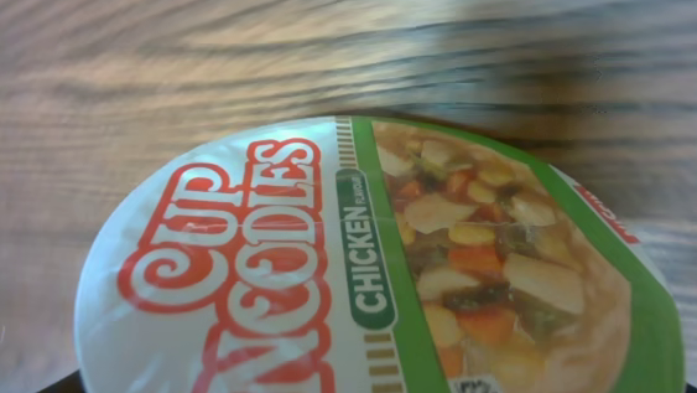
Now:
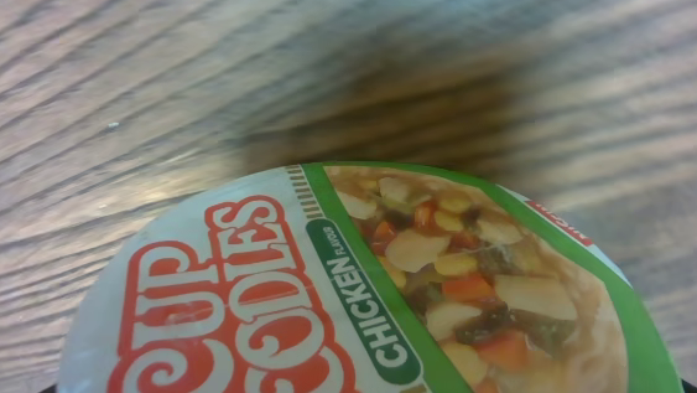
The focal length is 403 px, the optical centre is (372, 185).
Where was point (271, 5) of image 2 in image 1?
out of view
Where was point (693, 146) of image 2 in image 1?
out of view
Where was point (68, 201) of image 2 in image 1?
[339, 5]
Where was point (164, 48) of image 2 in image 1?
out of view
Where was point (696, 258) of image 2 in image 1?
out of view
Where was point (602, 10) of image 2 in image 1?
out of view
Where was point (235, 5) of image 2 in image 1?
out of view
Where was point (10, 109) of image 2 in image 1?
out of view
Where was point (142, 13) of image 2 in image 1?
out of view
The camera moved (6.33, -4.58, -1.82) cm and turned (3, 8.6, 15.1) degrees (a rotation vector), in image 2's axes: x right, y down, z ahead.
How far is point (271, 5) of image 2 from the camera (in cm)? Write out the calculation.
In image 1: out of view, so can't triangulate
Depth ~ 10.8 cm
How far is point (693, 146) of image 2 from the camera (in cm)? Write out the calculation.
In image 1: out of view, so can't triangulate
Depth ~ 10.8 cm
